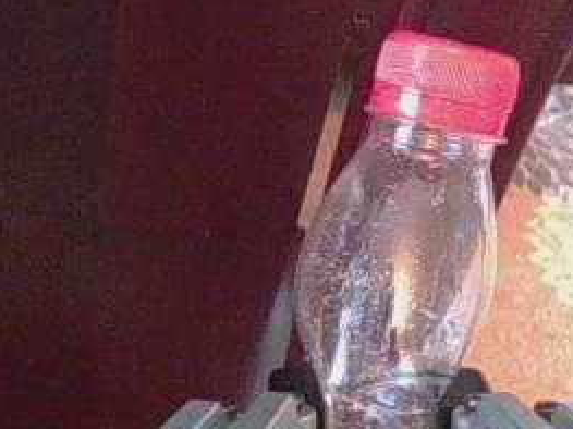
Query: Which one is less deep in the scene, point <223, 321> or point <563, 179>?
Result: Point <223, 321>.
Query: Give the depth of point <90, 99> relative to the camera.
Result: 726 millimetres.
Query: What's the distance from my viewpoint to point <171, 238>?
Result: 804 millimetres.
